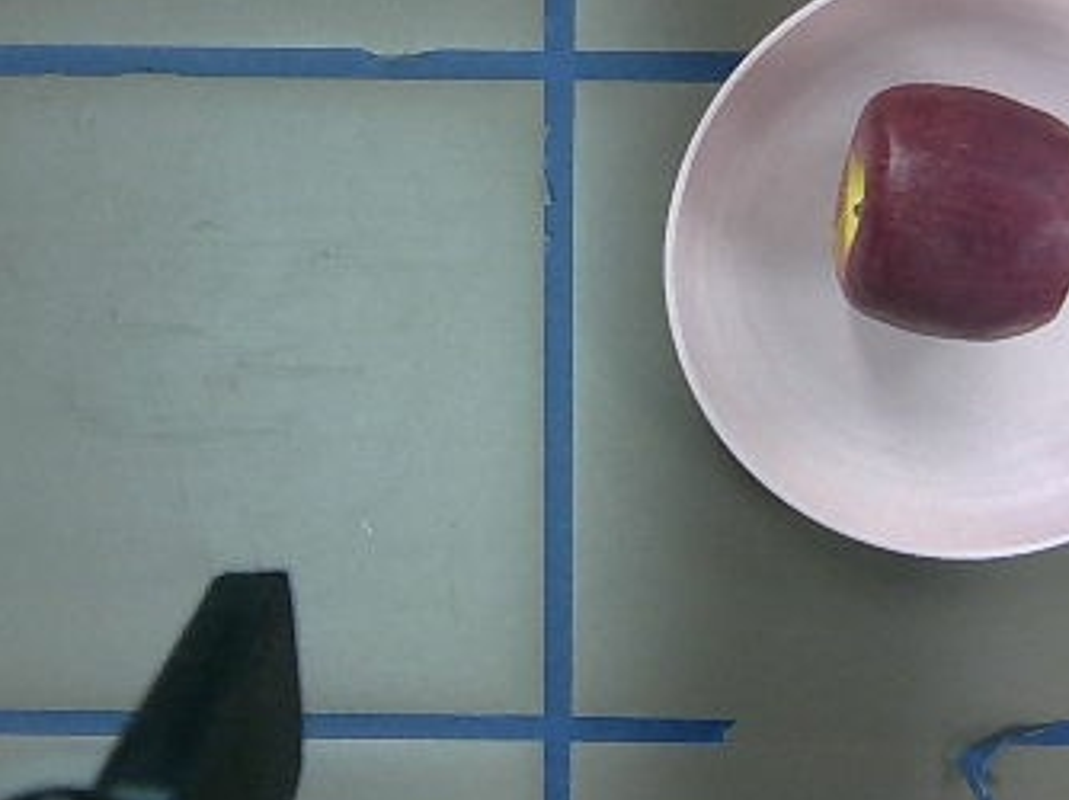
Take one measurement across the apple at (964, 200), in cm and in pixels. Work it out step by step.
Real size ≈ 7.2 cm
Opposite edges: (942, 333), (983, 90)
Size in the image = √((983 − 942)² + (333 − 90)²) = 246 px
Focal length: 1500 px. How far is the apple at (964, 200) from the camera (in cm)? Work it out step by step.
Depth = focal length × real size / size in the image = 1500 × 7.2 / 246 = 43.9 cm
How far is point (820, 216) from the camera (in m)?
0.50
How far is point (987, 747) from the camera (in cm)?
54.0
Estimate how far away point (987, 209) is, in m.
0.42
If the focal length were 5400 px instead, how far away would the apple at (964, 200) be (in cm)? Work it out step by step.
Depth = focal length × real size / size in the image = 5400 × 7.2 / 246 = 158.0 cm
